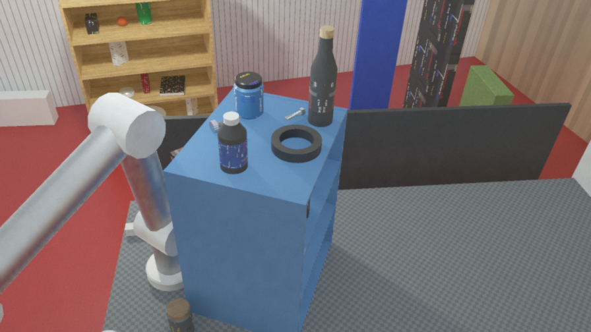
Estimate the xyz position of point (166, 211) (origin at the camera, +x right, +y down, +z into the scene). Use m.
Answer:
(-0.320, 0.114, 1.203)

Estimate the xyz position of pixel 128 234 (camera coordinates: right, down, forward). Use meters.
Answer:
(-0.516, 0.212, 1.501)

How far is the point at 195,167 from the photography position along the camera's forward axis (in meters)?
1.007

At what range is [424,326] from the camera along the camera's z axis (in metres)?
1.291

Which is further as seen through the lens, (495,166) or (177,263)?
(495,166)

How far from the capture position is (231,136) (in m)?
0.940

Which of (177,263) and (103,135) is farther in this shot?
(177,263)

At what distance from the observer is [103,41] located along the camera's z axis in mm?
2637

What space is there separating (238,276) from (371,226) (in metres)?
0.582

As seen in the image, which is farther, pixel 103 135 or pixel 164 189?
pixel 164 189

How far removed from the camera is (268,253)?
3.452 ft

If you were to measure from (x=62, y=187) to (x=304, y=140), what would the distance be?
1.665 ft

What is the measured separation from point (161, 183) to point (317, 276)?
1.743ft

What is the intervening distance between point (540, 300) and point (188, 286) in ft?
3.206

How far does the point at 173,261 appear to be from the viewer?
4.327ft

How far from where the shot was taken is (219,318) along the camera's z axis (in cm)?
127.3

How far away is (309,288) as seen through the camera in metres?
1.362

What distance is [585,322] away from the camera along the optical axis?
1.317 metres

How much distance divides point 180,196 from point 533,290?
41.10 inches

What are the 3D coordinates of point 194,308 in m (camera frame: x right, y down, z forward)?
(-0.268, 0.378, 1.283)

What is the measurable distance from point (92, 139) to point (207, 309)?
0.547m

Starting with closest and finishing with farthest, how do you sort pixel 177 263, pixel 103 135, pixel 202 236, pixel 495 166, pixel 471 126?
1. pixel 103 135
2. pixel 202 236
3. pixel 177 263
4. pixel 471 126
5. pixel 495 166

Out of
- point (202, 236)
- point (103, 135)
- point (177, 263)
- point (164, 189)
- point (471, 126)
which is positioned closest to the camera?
point (103, 135)
